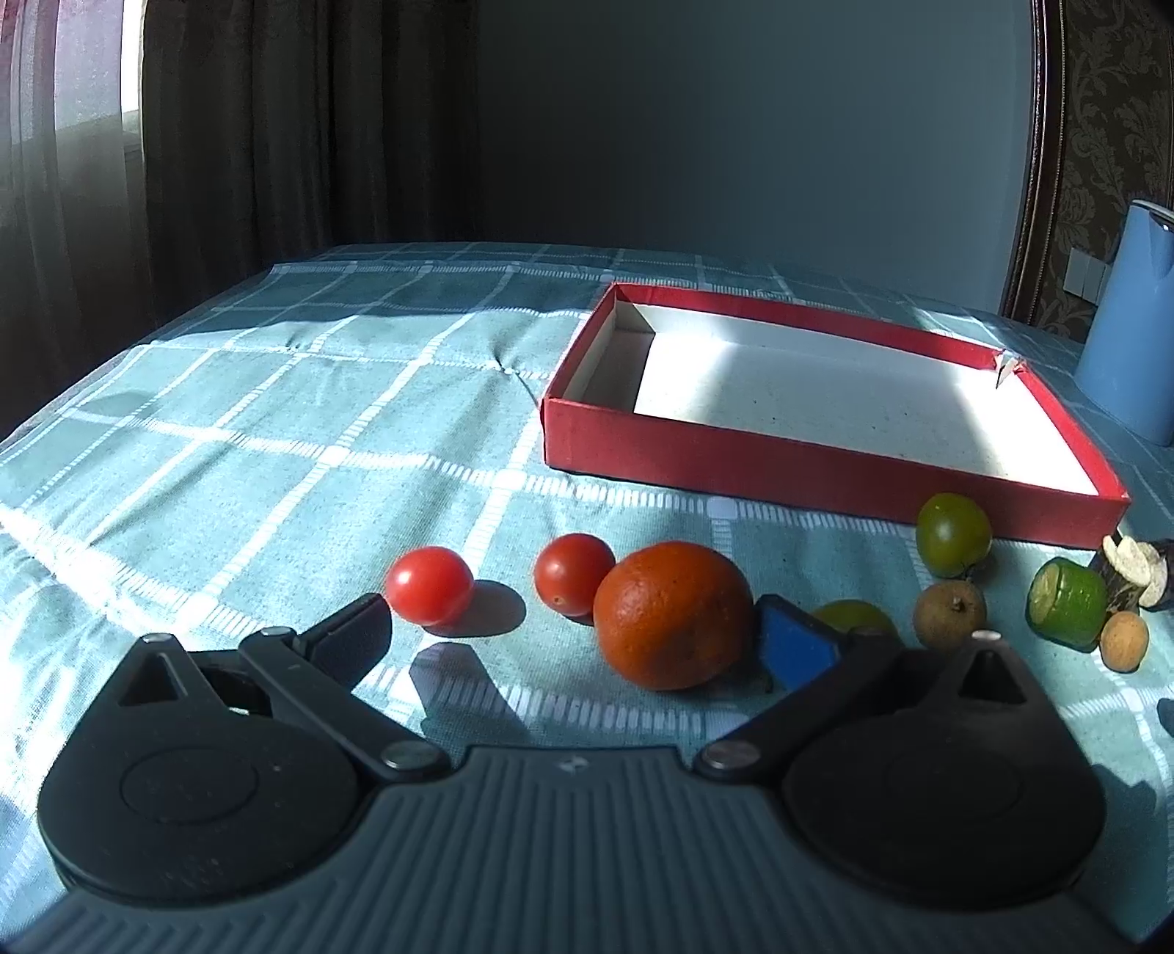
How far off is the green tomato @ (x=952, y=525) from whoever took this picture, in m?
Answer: Around 0.177 metres.
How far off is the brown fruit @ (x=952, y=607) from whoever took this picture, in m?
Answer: Around 0.146 metres.
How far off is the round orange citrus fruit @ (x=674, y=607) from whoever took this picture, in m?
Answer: Around 0.132 metres.
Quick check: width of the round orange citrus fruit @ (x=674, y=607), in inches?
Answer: My estimate is 1.7 inches.
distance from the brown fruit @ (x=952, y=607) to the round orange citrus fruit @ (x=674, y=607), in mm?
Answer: About 103 millimetres, straight-line.
